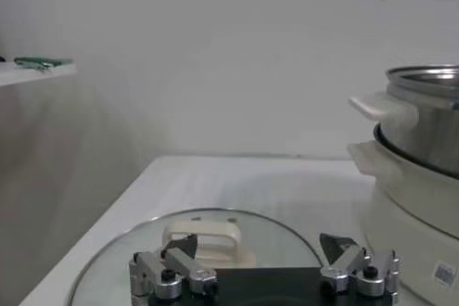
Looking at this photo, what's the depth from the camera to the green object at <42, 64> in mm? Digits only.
475
